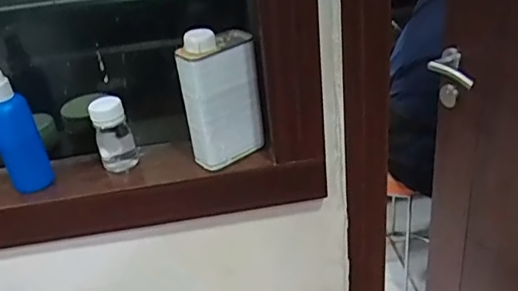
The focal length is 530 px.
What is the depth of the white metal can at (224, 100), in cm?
49.8
